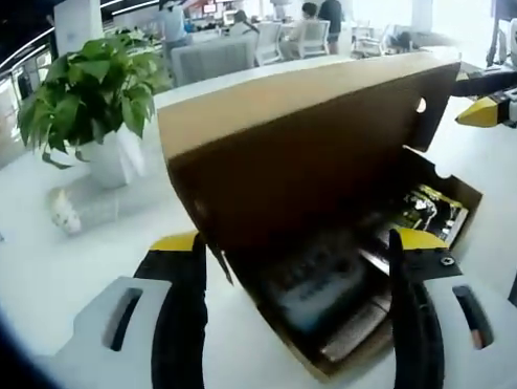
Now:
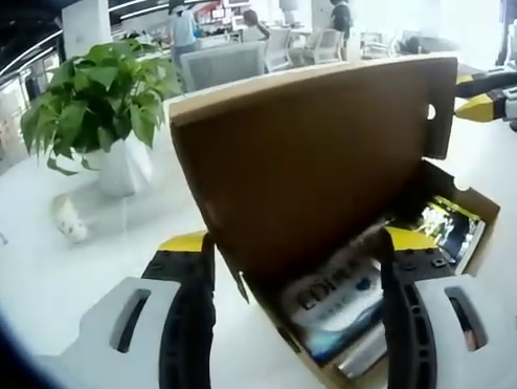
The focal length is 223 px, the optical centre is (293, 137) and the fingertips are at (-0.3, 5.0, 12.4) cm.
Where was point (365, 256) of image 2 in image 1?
[346, 239]
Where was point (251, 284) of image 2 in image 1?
[234, 265]
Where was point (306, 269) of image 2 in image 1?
[287, 251]
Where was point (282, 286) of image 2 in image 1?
[263, 266]
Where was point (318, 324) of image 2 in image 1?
[299, 304]
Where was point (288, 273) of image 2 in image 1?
[270, 254]
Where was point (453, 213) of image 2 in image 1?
[436, 201]
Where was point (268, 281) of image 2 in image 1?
[250, 261]
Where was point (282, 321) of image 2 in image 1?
[262, 299]
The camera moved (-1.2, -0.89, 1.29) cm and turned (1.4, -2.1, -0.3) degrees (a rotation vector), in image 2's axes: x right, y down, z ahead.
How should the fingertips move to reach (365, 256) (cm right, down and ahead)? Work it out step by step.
Same point in image 1: (346, 239)
Lens distortion: too large to triangulate
Depth by eye ~ 20.3 cm
Right of the camera ~ 7.7 cm
Down from the camera ~ 12.7 cm
Offset = (right, down, depth) - fingertips = (7.7, 12.7, 20.3) - (-0.3, 5.0, 12.4) = (8.0, 7.7, 7.9) cm
Between the fingers? no
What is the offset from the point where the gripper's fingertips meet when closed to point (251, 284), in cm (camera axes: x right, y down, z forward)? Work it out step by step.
Same point in image 1: (234, 265)
Lens distortion: too large to triangulate
Depth by eye ~ 17.1 cm
Right of the camera ~ -3.9 cm
Down from the camera ~ 13.7 cm
Offset = (right, down, depth) - fingertips = (-3.9, 13.7, 17.1) - (-0.3, 5.0, 12.4) = (-3.6, 8.7, 4.7) cm
Between the fingers? no
